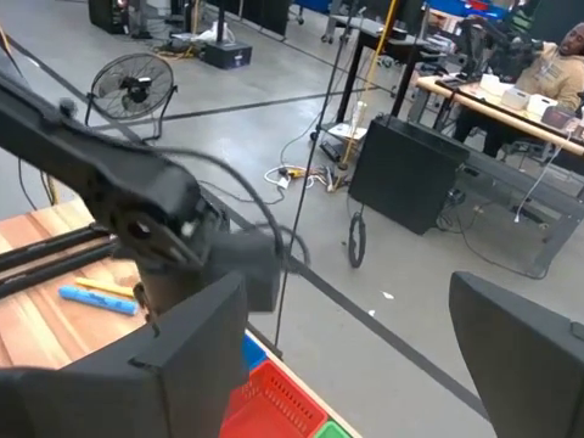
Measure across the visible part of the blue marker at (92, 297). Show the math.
Physical size ≈ 12.4 cm
Opposite edges: (59, 289), (136, 309)
Apparent size = √((136 - 59)² + (309 - 289)²) = 80 px
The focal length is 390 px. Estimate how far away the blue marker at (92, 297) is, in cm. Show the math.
Depth = focal length × physical size / apparent size = 390 × 12.4 / 80 = 60.5 cm
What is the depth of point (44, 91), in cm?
304.1
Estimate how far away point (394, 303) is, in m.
2.03
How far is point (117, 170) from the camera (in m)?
0.31
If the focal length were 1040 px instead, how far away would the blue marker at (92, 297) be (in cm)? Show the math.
Depth = focal length × physical size / apparent size = 1040 × 12.4 / 80 = 161.2 cm
